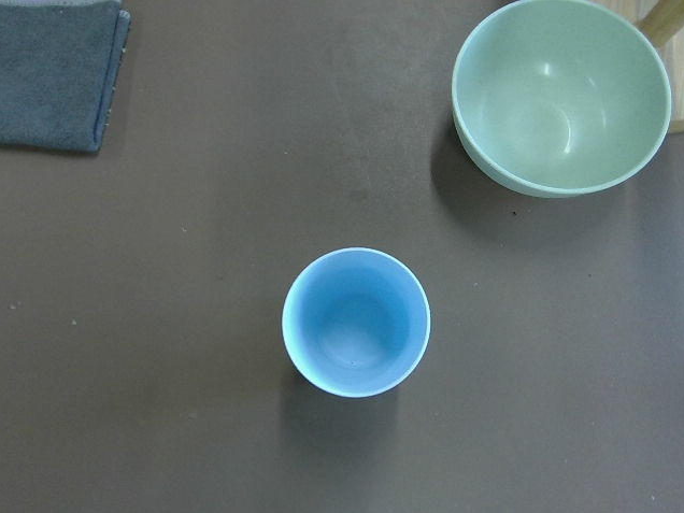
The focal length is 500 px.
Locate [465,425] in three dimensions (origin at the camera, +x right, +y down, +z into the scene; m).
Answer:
(0.081, 0.111, 0.326)

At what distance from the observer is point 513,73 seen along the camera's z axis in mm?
358

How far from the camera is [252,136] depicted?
14.60 inches

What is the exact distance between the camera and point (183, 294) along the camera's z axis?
349 mm

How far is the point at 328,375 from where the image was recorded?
286mm

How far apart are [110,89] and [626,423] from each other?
0.435 metres

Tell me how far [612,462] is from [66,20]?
0.504 metres

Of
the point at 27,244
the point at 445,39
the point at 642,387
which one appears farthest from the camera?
the point at 445,39

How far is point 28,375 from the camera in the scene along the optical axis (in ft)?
1.117

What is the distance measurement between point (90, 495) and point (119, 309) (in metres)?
0.122

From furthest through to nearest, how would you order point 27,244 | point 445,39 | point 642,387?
point 445,39
point 27,244
point 642,387

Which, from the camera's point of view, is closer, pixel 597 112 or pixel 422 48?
pixel 597 112

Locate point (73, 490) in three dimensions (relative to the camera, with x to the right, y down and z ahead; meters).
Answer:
(-0.175, 0.153, 0.325)

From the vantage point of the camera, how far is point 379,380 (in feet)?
0.910

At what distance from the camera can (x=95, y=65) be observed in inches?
14.80

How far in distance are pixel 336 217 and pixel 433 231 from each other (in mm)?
70

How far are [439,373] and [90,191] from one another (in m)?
0.281

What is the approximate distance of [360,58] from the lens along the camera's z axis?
0.381 m

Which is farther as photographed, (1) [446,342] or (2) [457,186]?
(2) [457,186]

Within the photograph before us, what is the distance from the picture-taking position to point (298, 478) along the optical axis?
32.2 centimetres

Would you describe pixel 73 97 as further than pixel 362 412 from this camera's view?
Yes

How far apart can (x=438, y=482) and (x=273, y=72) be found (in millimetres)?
314

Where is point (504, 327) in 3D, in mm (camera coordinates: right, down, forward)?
(111, 48, 337)
